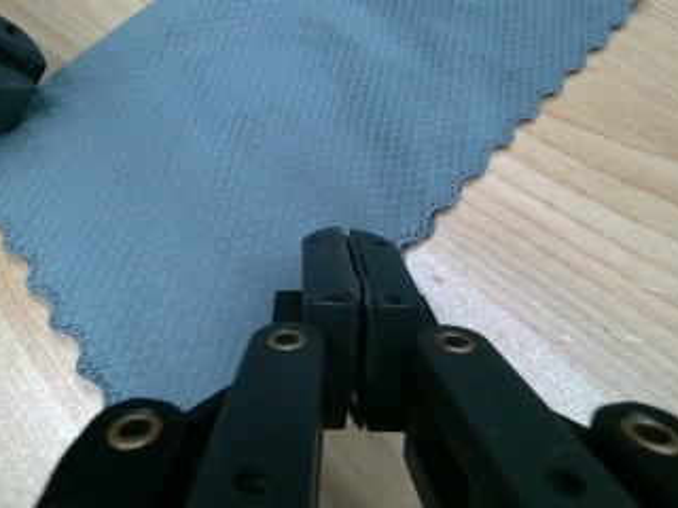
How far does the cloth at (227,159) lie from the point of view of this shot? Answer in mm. The cloth at (227,159) sits about 131 mm away.
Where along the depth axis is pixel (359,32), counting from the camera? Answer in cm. Roughly 15.2 cm.
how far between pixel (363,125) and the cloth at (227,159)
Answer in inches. 1.6 in
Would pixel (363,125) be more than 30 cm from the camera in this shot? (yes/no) no
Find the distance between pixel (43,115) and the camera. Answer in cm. 13.6 cm from the camera.
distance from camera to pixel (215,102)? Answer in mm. It's roughly 140 mm from the lens.
